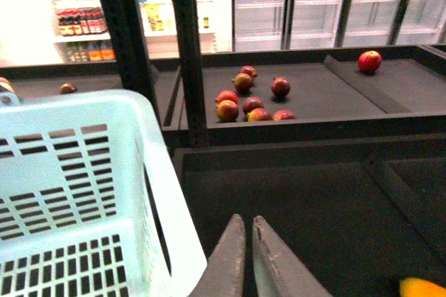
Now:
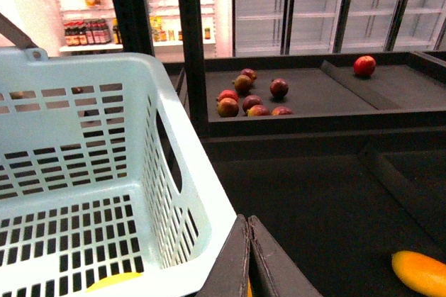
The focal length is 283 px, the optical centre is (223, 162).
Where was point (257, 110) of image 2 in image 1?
[258, 114]
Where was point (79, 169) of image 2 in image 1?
[63, 211]
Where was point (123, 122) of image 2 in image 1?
[110, 163]
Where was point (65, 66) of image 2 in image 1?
[40, 110]
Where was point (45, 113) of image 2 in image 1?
[19, 159]
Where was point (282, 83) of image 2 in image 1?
[284, 83]
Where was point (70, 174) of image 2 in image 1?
[53, 217]
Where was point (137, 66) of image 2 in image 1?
[123, 105]
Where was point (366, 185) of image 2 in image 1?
[371, 198]
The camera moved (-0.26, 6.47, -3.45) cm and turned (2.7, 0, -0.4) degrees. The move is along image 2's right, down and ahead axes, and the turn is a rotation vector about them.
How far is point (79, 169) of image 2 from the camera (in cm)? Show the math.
Match in image 1: (63, 211)
Lens distortion: small
Without the rotation = (63, 211) rotated by (-2.7, 0, 0.4) degrees = (61, 224)
Parallax in y = 224 − 169 = 55 px
Pixels from centre = 224 − 162 = 62 px
Depth = (focal length × move down − pixels from centre × move ahead) / parallax = (283 × 6.47 − 62 × (-3.45)) / 55 = (1831.01 − (-213.9)) / 55 = 2044.91 / 55 = 37.2 cm
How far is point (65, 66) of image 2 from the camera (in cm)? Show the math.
Match in image 1: (40, 110)
Lens distortion: small
Without the rotation = (40, 110) rotated by (-2.7, 0, 0.4) degrees = (42, 122)
Parallax in y = 122 − 66 = 56 px
Pixels from centre = 122 − 162 = -40 px
Depth = (focal length × move down − pixels from centre × move ahead) / parallax = (283 × 6.47 − (-40) × (-3.45)) / 56 = (1831.01 − 138) / 56 = 1693.01 / 56 = 30.2 cm
